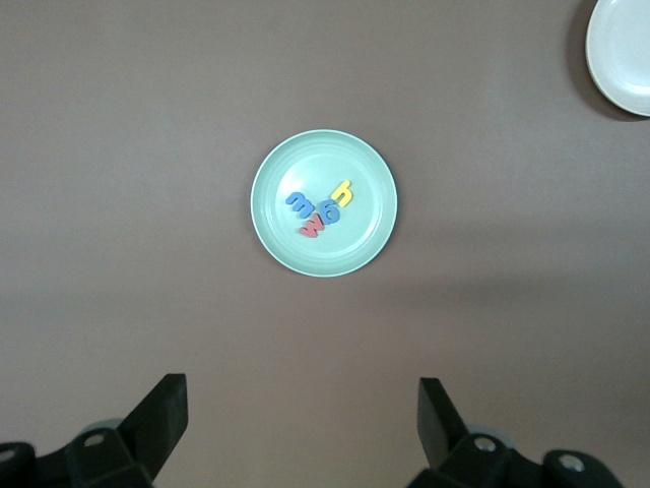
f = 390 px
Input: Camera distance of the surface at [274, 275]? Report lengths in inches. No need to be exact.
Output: about 23 in
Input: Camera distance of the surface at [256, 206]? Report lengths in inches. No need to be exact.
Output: about 21 in
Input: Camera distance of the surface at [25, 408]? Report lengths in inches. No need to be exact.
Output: about 24 in
